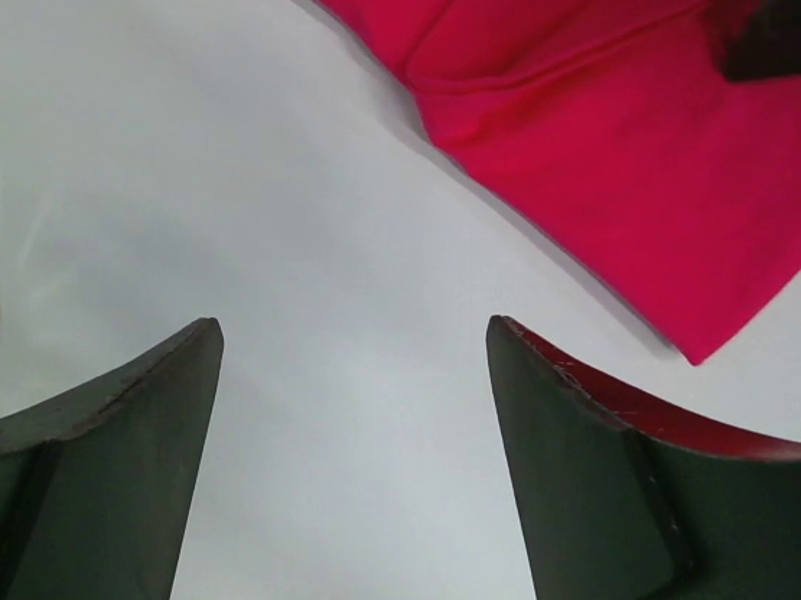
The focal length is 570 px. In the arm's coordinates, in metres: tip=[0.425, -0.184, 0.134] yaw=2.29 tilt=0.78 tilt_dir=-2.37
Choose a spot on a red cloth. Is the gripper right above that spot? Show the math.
Red cloth: pixel (553, 43)
Going straight down, the gripper lands at: (367, 277)
Error right in the image ≈ 0.081 m
Error up in the image ≈ 0.102 m
Image right, in the arm's axes = (cos(yaw), sin(yaw)) = (cos(2.29), sin(2.29)) = (-0.659, 0.752)
Image up, in the arm's axes = (-sin(yaw), cos(yaw)) = (-0.752, -0.659)
Move = error right × image right + error up × image up = 0.081 × (-0.659, 0.752) + 0.102 × (-0.752, -0.659) = (-0.130, -0.006) m
Goal = tip + move = (0.425, -0.184) + (-0.130, -0.006) = (0.295, -0.190) m
Length of the move = √((-0.130)² + (-0.006)²) = 0.130 m
Lined up (within 0.02 m)? 0.130 ≥ 0.02, so no
